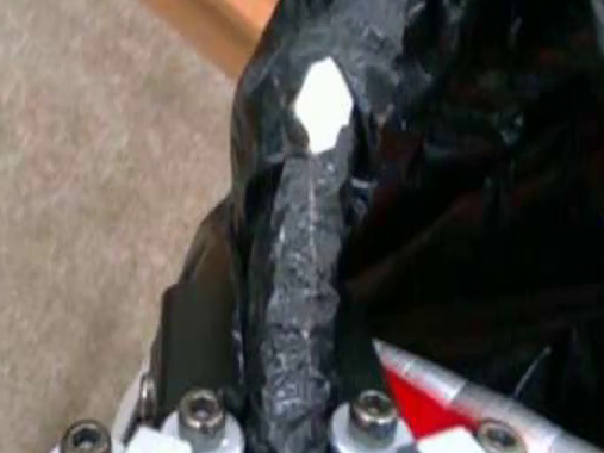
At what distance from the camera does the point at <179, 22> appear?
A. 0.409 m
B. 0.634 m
B.
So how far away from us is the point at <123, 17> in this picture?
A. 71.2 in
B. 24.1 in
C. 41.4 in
B.
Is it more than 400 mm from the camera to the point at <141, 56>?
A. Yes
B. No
A.
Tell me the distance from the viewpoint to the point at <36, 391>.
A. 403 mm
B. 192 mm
A.
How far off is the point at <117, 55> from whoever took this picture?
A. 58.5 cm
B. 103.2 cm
A.
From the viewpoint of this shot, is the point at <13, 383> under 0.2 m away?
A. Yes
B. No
B.
